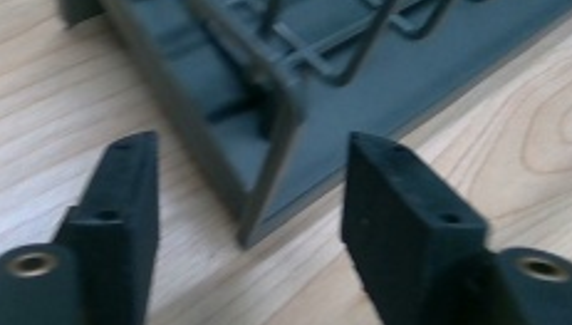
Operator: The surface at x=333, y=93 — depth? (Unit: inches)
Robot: 5.9 inches.
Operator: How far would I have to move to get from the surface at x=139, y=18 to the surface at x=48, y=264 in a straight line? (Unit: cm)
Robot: 8.0 centimeters.
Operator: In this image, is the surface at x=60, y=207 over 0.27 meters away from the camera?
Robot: No.
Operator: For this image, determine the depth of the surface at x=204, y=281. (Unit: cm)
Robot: 13.3 centimeters.
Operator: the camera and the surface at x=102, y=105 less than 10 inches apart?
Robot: Yes.
